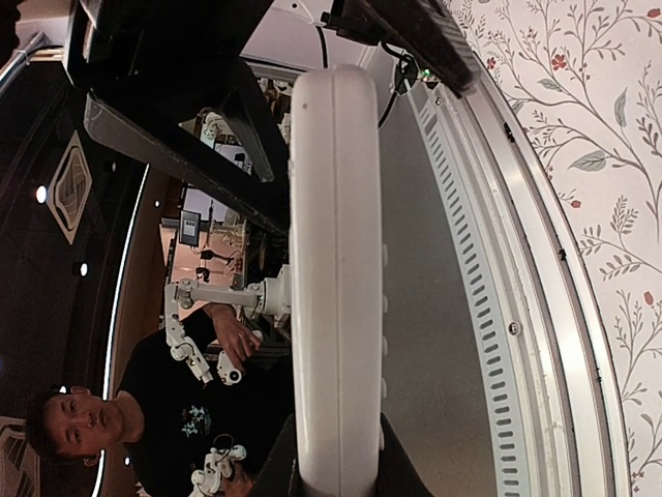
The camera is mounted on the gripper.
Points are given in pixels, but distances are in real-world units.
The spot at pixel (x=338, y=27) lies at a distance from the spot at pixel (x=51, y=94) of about 378.5 cm.
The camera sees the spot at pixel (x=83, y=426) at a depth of 62.8 cm.
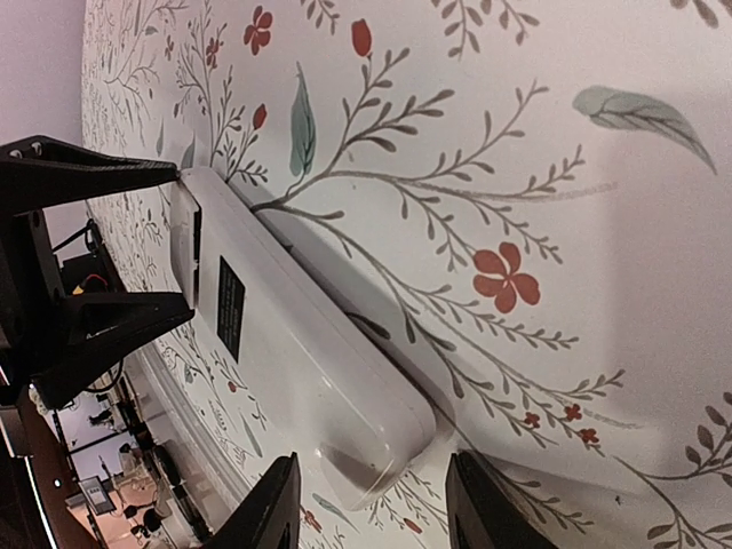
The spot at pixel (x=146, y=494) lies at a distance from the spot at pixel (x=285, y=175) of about 359.2 cm.
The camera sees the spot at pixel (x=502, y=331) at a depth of 7.6 cm.
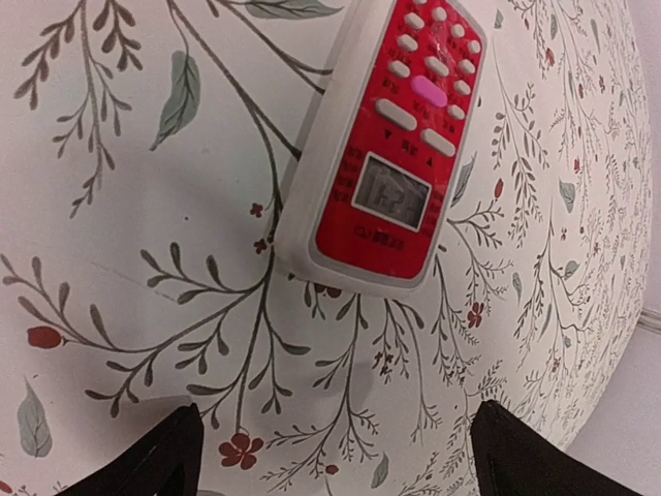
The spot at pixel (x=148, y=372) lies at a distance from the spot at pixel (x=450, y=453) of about 18.5 cm.
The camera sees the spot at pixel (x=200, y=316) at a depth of 9.6 cm.
